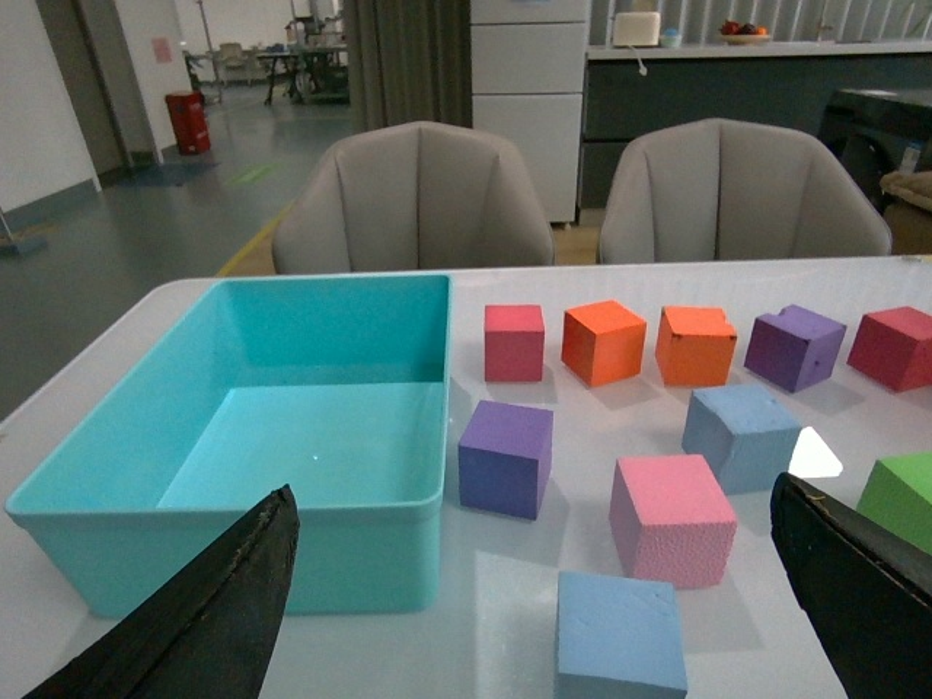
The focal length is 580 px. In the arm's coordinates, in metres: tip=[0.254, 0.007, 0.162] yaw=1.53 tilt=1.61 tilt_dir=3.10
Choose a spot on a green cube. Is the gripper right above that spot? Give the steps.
Green cube: pixel (897, 491)
Where the gripper would land: below the image
Gap right in the image: about 0.275 m
Gap up in the image: about 0.208 m
Image right, in the arm's axes = (cos(yaw), sin(yaw)) = (cos(1.53), sin(1.53)) = (0.041, 0.999)
Image up, in the arm's axes = (-sin(yaw), cos(yaw)) = (-0.999, 0.041)
Move = gap right * image right + gap up * image up = 0.275 * (0.041, 0.999) + 0.208 * (-0.999, 0.041) = (-0.197, 0.283) m
Target = tip + move = (0.254, 0.007) + (-0.197, 0.283) = (0.057, 0.290) m
Length of the move = sqrt((-0.197)^2 + 0.283^2) = 0.345 m
Lined up (within 0.02 m)? 0.345 >= 0.02, so no
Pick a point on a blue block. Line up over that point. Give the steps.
Blue block: pixel (619, 634)
Where the gripper would land: below the image
Gap right in the image: about 0.071 m
Gap up in the image: about 0.107 m
Image right, in the arm's axes = (cos(yaw), sin(yaw)) = (cos(1.53), sin(1.53)) = (0.041, 0.999)
Image up, in the arm's axes = (-sin(yaw), cos(yaw)) = (-0.999, 0.041)
Move = gap right * image right + gap up * image up = 0.071 * (0.041, 0.999) + 0.107 * (-0.999, 0.041) = (-0.104, 0.075) m
Target = tip + move = (0.254, 0.007) + (-0.104, 0.075) = (0.150, 0.082) m
Length of the move = sqrt((-0.104)^2 + 0.075^2) = 0.128 m
Lined up before moving (within 0.02 m)? 0.128 >= 0.02, so no
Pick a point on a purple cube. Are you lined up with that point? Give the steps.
Purple cube: pixel (506, 443)
Where the gripper would land: below the image
Gap right in the image: about 0.025 m
Gap up in the image: about 0.255 m
Image right, in the arm's axes = (cos(yaw), sin(yaw)) = (cos(1.53), sin(1.53)) = (0.041, 0.999)
Image up, in the arm's axes = (-sin(yaw), cos(yaw)) = (-0.999, 0.041)
Move = gap right * image right + gap up * image up = 0.025 * (0.041, 0.999) + 0.255 * (-0.999, 0.041) = (-0.254, 0.035) m
Target = tip + move = (0.254, 0.007) + (-0.254, 0.035) = (0.000, 0.042) m
Length of the move = sqrt((-0.254)^2 + 0.035^2) = 0.256 m
Lined up (within 0.02 m)? 0.256 >= 0.02, so no
